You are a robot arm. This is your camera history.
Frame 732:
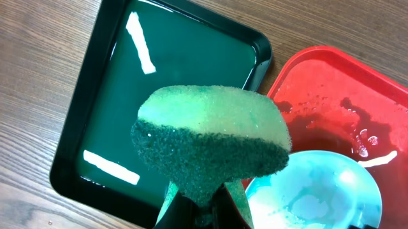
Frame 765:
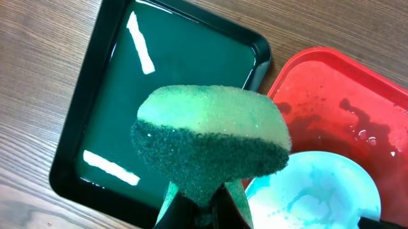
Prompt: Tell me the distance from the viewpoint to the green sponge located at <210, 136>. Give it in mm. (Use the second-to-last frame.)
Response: ~59 millimeters

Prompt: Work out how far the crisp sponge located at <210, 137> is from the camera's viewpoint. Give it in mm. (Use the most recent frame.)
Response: ~60 millimeters

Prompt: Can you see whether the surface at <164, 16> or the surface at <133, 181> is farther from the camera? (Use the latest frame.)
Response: The surface at <133, 181>

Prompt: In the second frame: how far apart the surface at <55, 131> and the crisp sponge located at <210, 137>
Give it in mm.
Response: ~302 millimeters

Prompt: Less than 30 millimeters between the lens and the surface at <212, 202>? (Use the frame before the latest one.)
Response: No

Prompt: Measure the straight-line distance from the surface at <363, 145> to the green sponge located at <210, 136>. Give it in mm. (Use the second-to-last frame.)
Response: ~299 millimeters

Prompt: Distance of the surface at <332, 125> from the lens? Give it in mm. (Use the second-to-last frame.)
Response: ~268 millimeters

